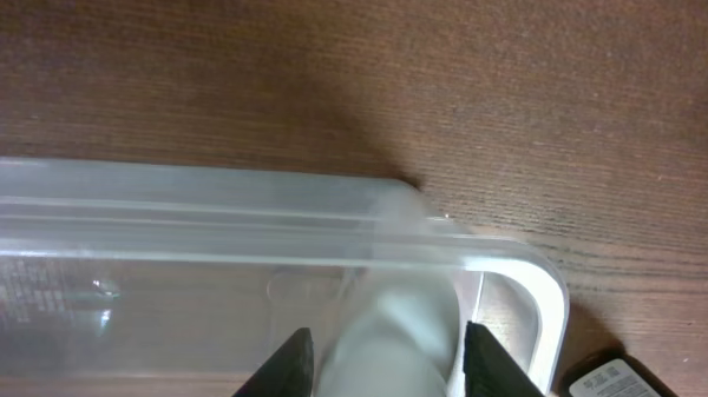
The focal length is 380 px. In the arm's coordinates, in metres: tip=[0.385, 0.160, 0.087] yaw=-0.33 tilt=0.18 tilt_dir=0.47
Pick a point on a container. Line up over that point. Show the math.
Container: at (143, 326)
Where the gripper would land: (350, 222)
Gap right in the image ≈ -0.105 m
Gap up in the image ≈ -0.053 m
Image right, in the arm's axes = (cos(yaw), sin(yaw)) = (cos(-0.33), sin(-0.33)) = (0.946, -0.324)
Image up, in the arm's axes = (-sin(yaw), cos(yaw)) = (0.324, 0.946)
Move = gap right × image right + gap up × image up = -0.105 × (0.946, -0.324) + (-0.053) × (0.324, 0.946) = (-0.117, -0.016) m
Goal = tip + move = (0.385, 0.160) + (-0.117, -0.016) = (0.268, 0.144) m
Length of the move = √((-0.117)² + (-0.016)²) = 0.118 m
Lined up before the move (within 0.02 m)? 0.118 ≥ 0.02, so no
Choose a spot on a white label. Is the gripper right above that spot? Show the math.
White label: at (615, 396)
Where the gripper would land: (350, 222)
Gap right in the image ≈ 0.139 m
Gap up in the image ≈ -0.094 m
Image right, in the arm's axes = (cos(yaw), sin(yaw)) = (cos(-0.33), sin(-0.33)) = (0.946, -0.324)
Image up, in the arm's axes = (-sin(yaw), cos(yaw)) = (0.324, 0.946)
Move = gap right × image right + gap up × image up = 0.139 × (0.946, -0.324) + (-0.094) × (0.324, 0.946) = (0.101, -0.134) m
Goal = tip + move = (0.385, 0.160) + (0.101, -0.134) = (0.486, 0.026) m
Length of the move = √(0.101² + (-0.134)²) = 0.168 m
Lined up (within 0.02 m)? 0.168 ≥ 0.02, so no
